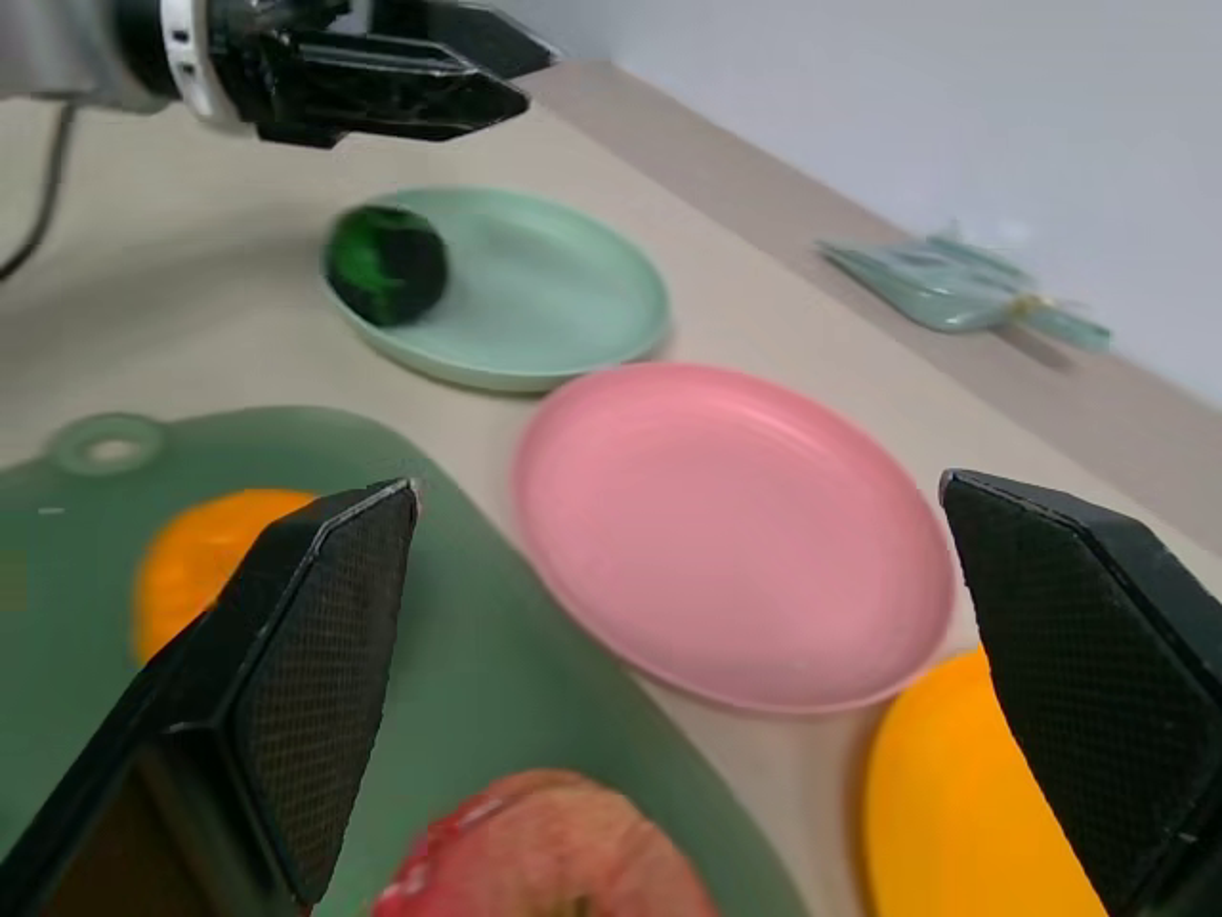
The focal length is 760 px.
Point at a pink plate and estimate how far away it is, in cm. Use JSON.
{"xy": [736, 537], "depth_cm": 34.2}
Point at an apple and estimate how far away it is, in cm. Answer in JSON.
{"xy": [556, 849], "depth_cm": 17.0}
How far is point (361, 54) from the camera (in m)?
0.27
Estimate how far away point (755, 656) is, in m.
0.29
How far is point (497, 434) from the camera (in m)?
0.36
